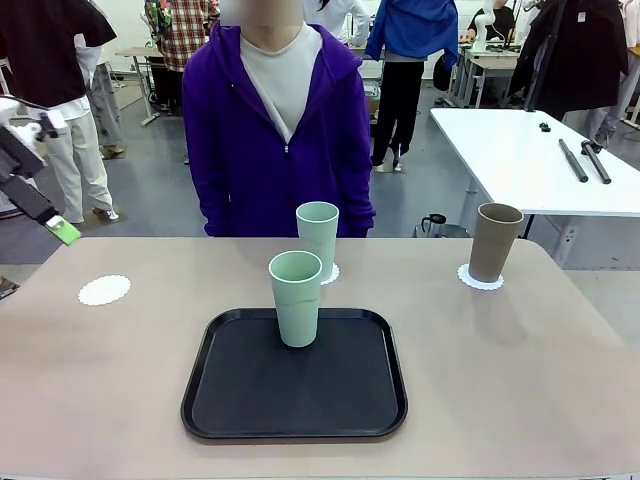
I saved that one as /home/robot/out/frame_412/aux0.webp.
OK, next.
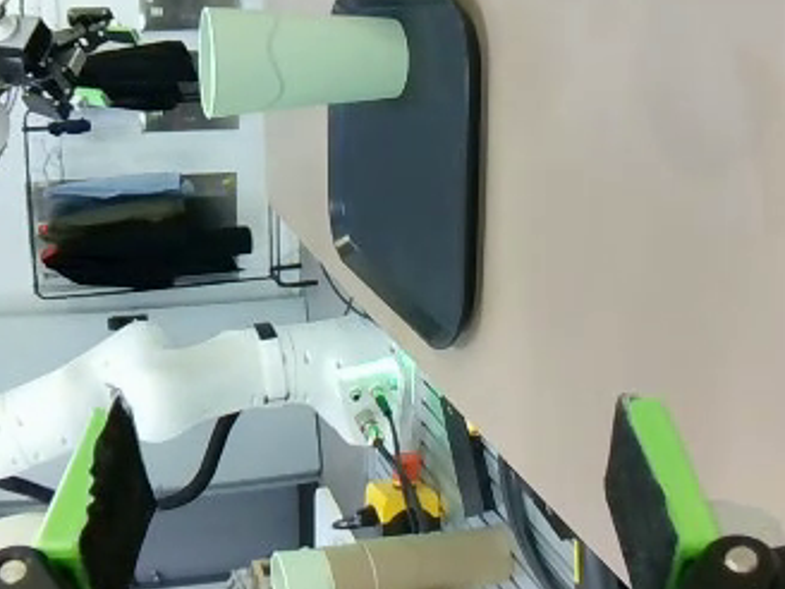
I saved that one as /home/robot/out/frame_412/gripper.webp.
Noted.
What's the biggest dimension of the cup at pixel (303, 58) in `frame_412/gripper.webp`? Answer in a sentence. The maximum extent of the cup at pixel (303, 58) in `frame_412/gripper.webp` is roughly 165 millimetres.
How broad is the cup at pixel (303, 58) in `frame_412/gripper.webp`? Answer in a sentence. The width of the cup at pixel (303, 58) in `frame_412/gripper.webp` is 72 millimetres.
